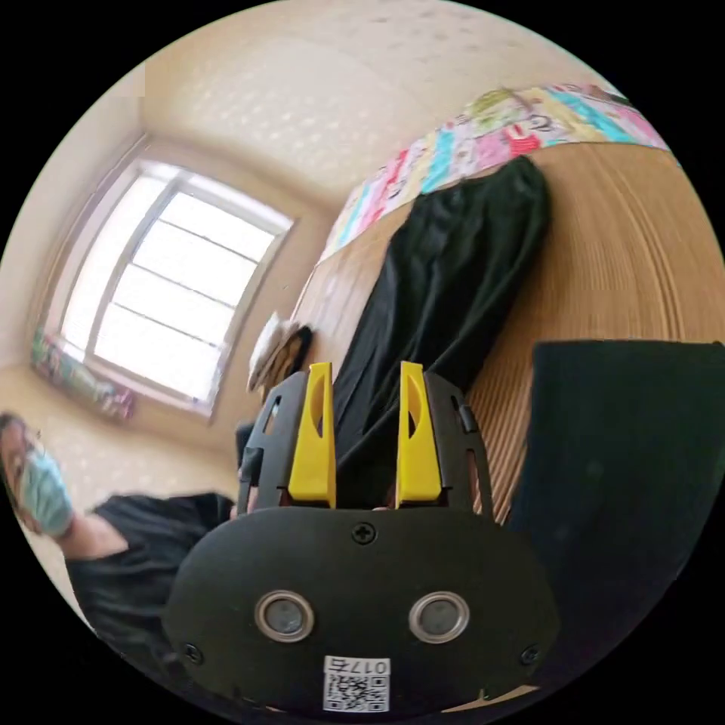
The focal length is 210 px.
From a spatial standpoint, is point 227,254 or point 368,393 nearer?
point 368,393

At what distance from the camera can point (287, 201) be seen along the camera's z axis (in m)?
1.676

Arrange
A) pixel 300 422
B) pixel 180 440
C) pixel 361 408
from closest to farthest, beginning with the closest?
pixel 300 422 → pixel 361 408 → pixel 180 440

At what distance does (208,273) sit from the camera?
162.5 cm

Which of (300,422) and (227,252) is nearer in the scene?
(300,422)

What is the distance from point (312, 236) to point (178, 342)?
1.671 m

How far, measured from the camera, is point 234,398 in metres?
1.739

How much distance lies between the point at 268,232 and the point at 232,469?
94.78 inches

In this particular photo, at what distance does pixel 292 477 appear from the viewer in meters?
0.063

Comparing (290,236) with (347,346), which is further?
(290,236)

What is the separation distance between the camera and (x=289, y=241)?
1764mm

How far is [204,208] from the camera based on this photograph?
4.802ft

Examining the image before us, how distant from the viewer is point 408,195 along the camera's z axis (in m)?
0.671

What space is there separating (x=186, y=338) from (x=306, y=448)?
2.254 meters

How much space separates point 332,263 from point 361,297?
1.972 ft

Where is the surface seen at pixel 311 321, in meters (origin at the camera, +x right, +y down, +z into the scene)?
(-0.256, -0.246, 1.036)

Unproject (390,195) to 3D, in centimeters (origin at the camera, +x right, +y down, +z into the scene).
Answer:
(14.2, -84.8, 81.9)

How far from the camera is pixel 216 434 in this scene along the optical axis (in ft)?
5.456

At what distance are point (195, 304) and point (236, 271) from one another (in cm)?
52.5

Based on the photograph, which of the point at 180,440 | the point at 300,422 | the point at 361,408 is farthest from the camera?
the point at 180,440

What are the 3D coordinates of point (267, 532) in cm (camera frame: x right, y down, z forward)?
(-2.4, 4.2, 4.2)

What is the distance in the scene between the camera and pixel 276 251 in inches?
68.21

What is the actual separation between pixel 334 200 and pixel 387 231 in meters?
1.499
